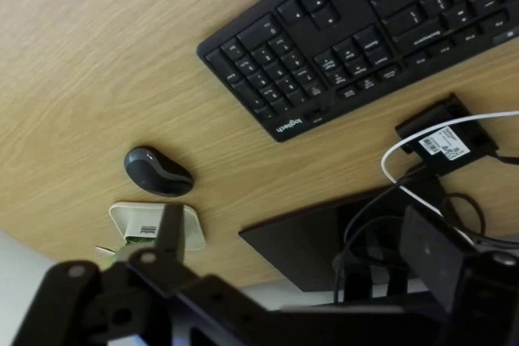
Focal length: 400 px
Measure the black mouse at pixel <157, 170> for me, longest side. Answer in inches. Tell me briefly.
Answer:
Approximately 3.8 inches.
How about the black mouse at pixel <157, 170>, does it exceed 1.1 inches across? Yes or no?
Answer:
yes
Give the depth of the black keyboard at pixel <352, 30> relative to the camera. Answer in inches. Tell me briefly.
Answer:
Around 13.6 inches.
